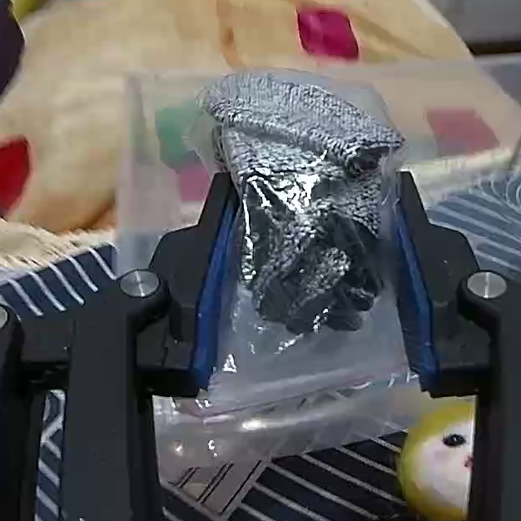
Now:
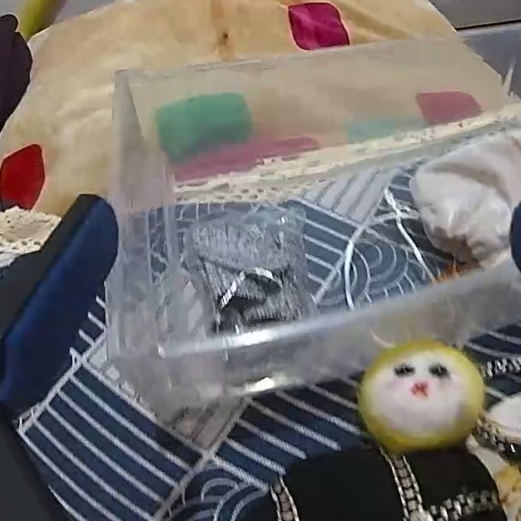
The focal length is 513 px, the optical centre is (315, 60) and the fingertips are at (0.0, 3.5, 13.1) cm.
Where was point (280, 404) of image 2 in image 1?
[303, 467]
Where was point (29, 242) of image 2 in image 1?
[13, 258]
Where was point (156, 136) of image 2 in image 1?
[158, 141]
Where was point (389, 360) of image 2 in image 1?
[437, 428]
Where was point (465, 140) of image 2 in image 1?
[496, 171]
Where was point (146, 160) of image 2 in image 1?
[153, 172]
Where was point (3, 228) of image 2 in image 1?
out of view
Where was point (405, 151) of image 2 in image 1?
[434, 181]
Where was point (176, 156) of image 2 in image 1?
[176, 166]
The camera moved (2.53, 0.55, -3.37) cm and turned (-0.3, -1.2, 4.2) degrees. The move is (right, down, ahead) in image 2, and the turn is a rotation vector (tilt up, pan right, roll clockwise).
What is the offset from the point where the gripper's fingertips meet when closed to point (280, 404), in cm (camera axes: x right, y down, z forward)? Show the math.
Same point in image 1: (303, 467)
Lens distortion: too large to triangulate
Depth: about 18.5 cm
Right of the camera: about -1.5 cm
Down from the camera: about 14.9 cm
From the fingertips = (right, down, depth) - fingertips = (-1.5, 14.9, 18.5) - (0.0, 3.5, 13.1) = (-1.5, 11.4, 5.4) cm
Between the fingers? no
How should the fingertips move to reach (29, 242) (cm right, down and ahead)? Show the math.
Same point in image 1: (13, 258)
Lens distortion: too large to triangulate
Depth: about 26.0 cm
Right of the camera: about -17.3 cm
Down from the camera: about 11.0 cm
From the fingertips = (right, down, depth) - fingertips = (-17.3, 11.0, 26.0) - (0.0, 3.5, 13.1) = (-17.3, 7.5, 12.9) cm
Between the fingers? no
